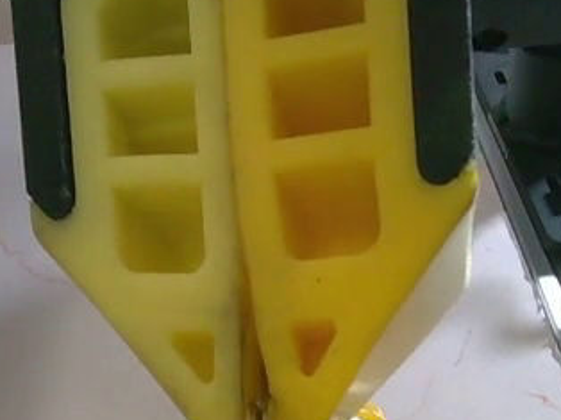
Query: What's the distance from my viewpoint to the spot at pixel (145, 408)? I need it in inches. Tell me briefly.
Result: The range from the camera to the spot at pixel (145, 408) is 12.5 inches.
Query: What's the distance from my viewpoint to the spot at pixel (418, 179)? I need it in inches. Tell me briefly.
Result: The range from the camera to the spot at pixel (418, 179) is 2.9 inches.
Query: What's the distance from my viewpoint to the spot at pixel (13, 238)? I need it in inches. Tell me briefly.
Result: The range from the camera to the spot at pixel (13, 238) is 16.6 inches.
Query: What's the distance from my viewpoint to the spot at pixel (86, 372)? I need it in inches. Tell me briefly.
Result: The range from the camera to the spot at pixel (86, 372) is 13.3 inches.
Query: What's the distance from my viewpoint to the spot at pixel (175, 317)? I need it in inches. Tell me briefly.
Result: The range from the camera to the spot at pixel (175, 317) is 3.0 inches.
